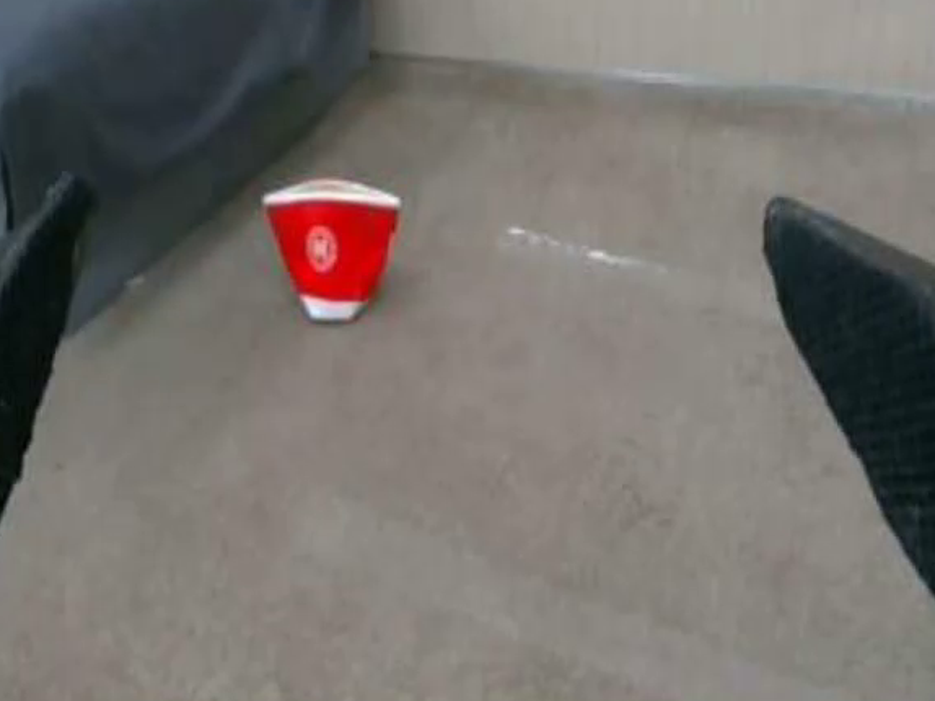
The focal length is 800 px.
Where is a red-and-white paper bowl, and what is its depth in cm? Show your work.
Pixel: (333, 225)
Opposite edges: (285, 264), (397, 227)
Size in the image = √((397 - 285)² + (264 - 227)²) = 118 px
Real size ≈ 12.7 cm
Distance from the camera = focal length · real size / size in the image = 800 · 12.7 / 118 = 86.1 cm
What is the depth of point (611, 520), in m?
0.625
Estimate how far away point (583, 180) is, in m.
1.034
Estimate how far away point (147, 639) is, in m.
0.598
